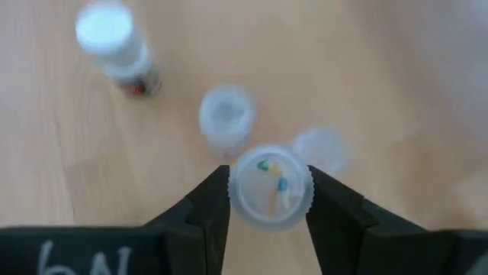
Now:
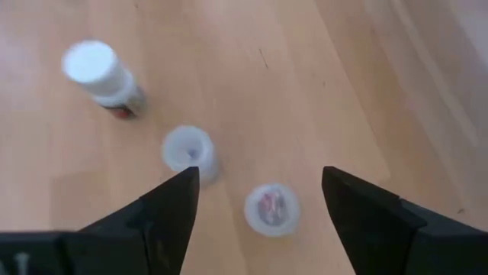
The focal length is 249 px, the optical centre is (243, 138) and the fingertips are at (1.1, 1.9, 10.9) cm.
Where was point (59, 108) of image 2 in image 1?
[62, 95]
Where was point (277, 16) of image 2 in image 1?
out of view
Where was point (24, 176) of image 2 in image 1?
[30, 170]
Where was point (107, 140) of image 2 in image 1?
[121, 122]
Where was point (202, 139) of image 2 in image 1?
[241, 99]
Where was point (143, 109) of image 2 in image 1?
[157, 85]
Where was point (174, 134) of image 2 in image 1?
[209, 96]
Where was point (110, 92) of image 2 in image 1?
[127, 61]
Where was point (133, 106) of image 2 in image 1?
[149, 79]
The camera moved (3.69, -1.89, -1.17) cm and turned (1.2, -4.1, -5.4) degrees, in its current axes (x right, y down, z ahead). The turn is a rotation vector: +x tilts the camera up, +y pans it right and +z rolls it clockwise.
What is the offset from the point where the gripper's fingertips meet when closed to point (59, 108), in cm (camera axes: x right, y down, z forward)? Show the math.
Same point in image 1: (62, 95)
Lens distortion: small
With the camera's turn undone = (62, 95) rotated by (-1.2, 4.1, 5.4) degrees = (93, 87)
Parallax in x = 93 - 59 = 34 px
Pixels from centre = 93 - 243 = -150 px
Depth = (focal length * move right - pixels from centre * move ahead) / parallax = (249 * 3.69 - (-150) * (-1.17)) / 34 = (918.81 - 175.5) / 34 = 743.31 / 34 = 21.9 cm
Right of the camera: about -16.4 cm
Down from the camera: about -2.6 cm
Offset = (right, down, depth) - fingertips = (-16.4, -2.6, 21.9) - (1.1, 1.9, 10.9) = (-17.5, -4.5, 11.0) cm
Between the fingers? no
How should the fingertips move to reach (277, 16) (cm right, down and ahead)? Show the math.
Same point in image 1: out of view, so can't triangulate
Depth: about 25.8 cm
Right of the camera = (x - centre x) * depth / focal length = (277 - 243) * 25.8 / 249 = 3.5 cm
Down from the camera = (y - centre y) * depth / focal length = (16 - 138) * 25.8 / 249 = -12.6 cm
Offset = (right, down, depth) - fingertips = (3.5, -12.6, 25.8) - (1.1, 1.9, 10.9) = (2.4, -14.5, 14.9) cm
Between the fingers? no
